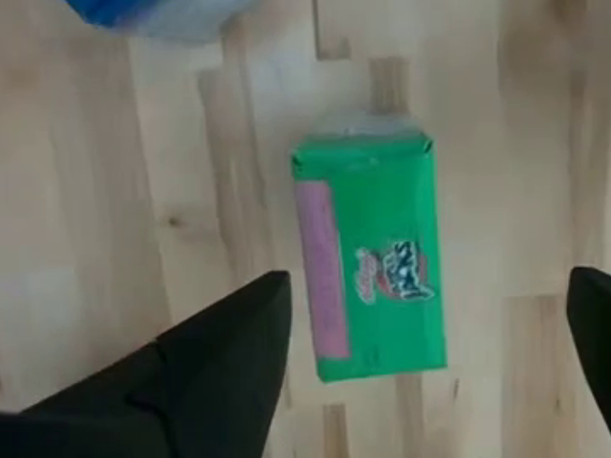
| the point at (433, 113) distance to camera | 26.4 centimetres |
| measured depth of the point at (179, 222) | 29.1 centimetres |
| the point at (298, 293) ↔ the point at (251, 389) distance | 21.1 centimetres |
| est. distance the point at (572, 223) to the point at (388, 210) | 16.5 centimetres |
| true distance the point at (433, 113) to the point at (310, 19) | 7.3 centimetres |
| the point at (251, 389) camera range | 8.6 centimetres |
